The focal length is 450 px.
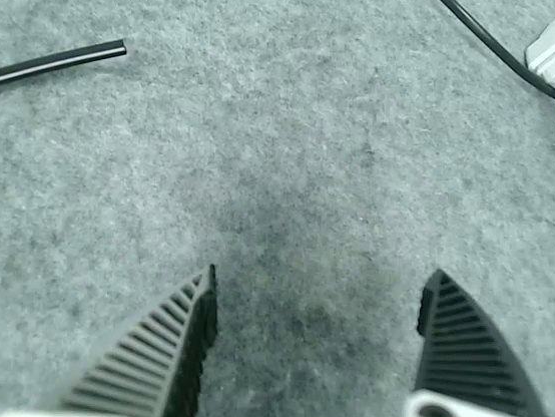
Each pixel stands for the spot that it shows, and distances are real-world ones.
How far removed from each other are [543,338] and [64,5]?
9.48 inches

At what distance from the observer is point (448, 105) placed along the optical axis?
9.29 inches

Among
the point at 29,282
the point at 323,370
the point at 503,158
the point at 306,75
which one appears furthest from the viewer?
the point at 503,158

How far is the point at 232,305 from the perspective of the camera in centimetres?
15.5

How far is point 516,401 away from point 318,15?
191mm

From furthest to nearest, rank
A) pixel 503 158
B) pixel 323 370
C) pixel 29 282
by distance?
pixel 503 158, pixel 323 370, pixel 29 282

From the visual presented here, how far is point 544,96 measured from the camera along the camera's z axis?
274 millimetres

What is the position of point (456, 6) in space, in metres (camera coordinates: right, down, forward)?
(0.100, -0.113, 0.256)

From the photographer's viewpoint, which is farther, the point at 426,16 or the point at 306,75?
the point at 426,16

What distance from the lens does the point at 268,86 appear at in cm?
19.2

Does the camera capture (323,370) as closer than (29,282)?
No

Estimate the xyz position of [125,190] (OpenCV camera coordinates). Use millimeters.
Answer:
(-52, -6, 152)

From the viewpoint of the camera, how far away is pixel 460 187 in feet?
0.715

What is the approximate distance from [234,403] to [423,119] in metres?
0.157

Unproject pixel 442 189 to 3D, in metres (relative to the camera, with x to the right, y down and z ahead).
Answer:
(0.076, -0.009, 0.213)

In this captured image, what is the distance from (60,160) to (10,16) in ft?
0.189

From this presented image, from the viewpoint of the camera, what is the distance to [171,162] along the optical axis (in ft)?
0.531

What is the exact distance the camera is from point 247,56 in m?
0.193

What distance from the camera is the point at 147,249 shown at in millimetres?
149

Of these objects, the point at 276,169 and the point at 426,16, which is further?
the point at 426,16

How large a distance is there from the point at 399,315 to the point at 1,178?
0.488ft

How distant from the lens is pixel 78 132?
0.152 meters

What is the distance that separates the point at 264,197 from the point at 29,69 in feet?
0.299
